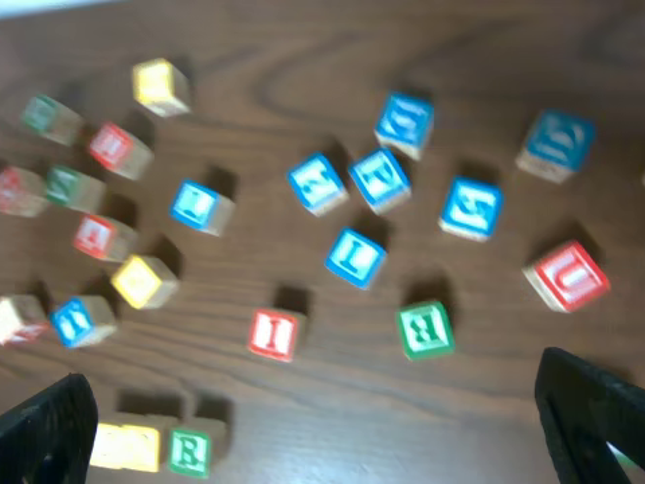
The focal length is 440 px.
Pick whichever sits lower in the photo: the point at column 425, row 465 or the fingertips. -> the point at column 425, row 465
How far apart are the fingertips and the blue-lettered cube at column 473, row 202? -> 220 mm
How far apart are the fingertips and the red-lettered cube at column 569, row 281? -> 228 mm
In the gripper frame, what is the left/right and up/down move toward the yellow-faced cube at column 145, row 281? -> 118 mm to the left / 94 mm down
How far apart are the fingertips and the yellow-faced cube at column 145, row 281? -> 262 mm
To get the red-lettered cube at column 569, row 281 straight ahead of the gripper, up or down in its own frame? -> down
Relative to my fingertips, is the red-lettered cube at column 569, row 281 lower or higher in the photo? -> higher
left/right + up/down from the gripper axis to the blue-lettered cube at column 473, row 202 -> 108 mm to the right / 22 mm down
